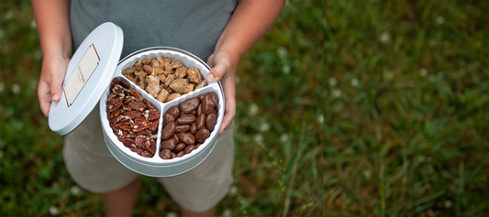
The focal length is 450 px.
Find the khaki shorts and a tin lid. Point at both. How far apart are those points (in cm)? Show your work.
Khaki shorts: at (116, 175), depth ≈ 93.9 cm
Tin lid: at (86, 78), depth ≈ 65.7 cm
Difference across the image ≈ 18.7 cm
Depth difference = 93.9 - 65.7 = 28.2 cm
Straight-line distance = sqrt(difference across the image^2 + depth difference^2) = sqrt(18.7^2 + 28.2^2) = 33.8 cm
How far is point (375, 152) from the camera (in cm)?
125.7
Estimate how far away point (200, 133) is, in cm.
70.6
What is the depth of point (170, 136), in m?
0.711
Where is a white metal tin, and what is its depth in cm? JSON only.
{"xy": [162, 107], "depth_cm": 73.4}
